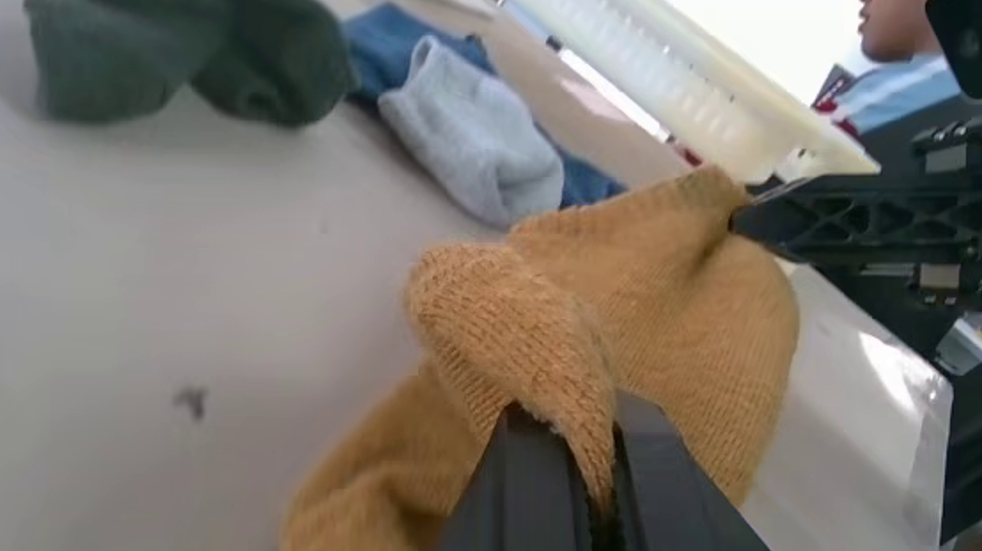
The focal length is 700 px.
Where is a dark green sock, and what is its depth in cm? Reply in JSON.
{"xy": [190, 11], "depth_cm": 22.5}
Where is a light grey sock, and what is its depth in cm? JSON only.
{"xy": [470, 130], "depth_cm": 30.6}
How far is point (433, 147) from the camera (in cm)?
29.7
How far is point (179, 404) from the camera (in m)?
0.14
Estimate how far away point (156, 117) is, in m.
0.23
